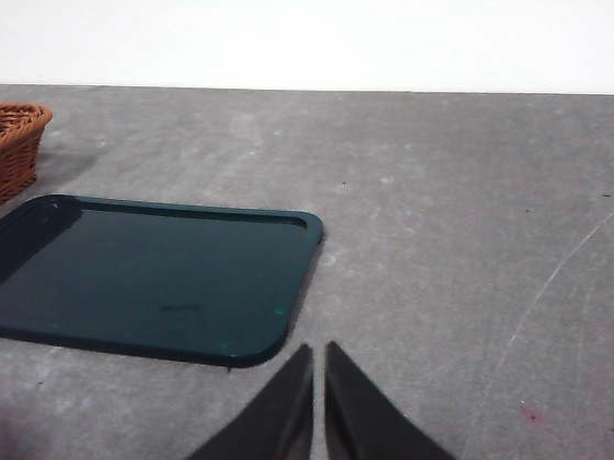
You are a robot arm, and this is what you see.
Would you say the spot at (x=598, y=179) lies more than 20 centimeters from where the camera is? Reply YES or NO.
YES

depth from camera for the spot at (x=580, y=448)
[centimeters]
Approximately 22.5 centimeters.

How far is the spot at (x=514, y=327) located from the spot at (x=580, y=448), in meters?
I'd say 0.081 meters.

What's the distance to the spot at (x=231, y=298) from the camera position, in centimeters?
32.4 centimeters from the camera.

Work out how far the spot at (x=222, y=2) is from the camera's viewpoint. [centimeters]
Roughly 67.7 centimeters.

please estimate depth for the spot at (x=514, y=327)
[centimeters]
The camera is 29.4 centimeters from the spot at (x=514, y=327).

